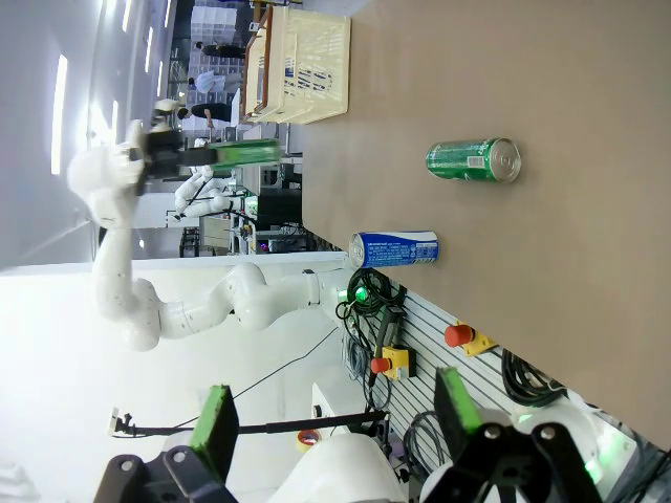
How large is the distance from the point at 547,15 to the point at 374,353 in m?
0.879

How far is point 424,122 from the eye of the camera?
1.901 ft

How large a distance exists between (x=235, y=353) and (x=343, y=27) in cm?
162.3

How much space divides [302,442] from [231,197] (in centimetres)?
218.5

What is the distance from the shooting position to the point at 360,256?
1.789ft

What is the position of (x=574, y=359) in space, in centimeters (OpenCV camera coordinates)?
(25.8, 10.8, 34.0)

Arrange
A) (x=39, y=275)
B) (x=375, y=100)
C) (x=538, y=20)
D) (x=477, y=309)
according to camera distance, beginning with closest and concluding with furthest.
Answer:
(x=538, y=20), (x=477, y=309), (x=375, y=100), (x=39, y=275)

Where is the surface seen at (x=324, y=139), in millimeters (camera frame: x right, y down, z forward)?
(-24, -334, 1027)

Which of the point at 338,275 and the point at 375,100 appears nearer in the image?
the point at 375,100

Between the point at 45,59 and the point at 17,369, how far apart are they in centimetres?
222.0

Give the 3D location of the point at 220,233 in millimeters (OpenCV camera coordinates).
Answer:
(-1089, -251, 3566)

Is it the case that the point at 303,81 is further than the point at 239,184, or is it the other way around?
the point at 239,184

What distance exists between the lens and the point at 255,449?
6.142 ft

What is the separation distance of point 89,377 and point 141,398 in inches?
12.07

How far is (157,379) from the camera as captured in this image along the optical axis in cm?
178.7

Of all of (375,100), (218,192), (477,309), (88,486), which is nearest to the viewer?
(477,309)

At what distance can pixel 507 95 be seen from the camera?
0.403m

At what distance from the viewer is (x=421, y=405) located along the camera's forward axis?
0.873 metres

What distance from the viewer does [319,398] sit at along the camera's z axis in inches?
50.17

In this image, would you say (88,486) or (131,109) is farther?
(131,109)

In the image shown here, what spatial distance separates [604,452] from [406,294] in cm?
61.2

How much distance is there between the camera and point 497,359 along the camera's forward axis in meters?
0.622

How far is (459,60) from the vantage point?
1.562 ft
